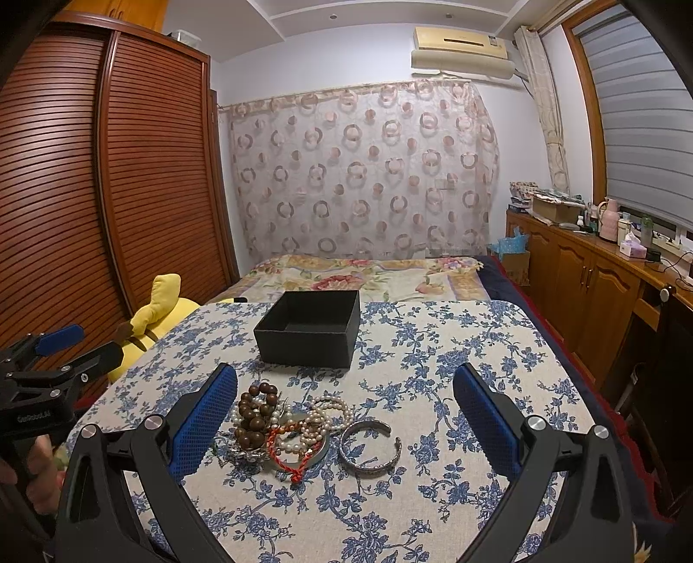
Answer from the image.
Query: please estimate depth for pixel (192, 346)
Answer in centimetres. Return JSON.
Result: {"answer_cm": 41.1}
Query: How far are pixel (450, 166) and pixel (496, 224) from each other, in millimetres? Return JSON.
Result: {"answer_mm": 648}
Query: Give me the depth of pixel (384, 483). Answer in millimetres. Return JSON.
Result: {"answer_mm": 187}
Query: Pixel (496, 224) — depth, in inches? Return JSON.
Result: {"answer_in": 78.9}
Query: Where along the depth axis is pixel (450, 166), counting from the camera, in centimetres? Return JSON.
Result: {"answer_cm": 186.7}
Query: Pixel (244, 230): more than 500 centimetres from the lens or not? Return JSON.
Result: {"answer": false}
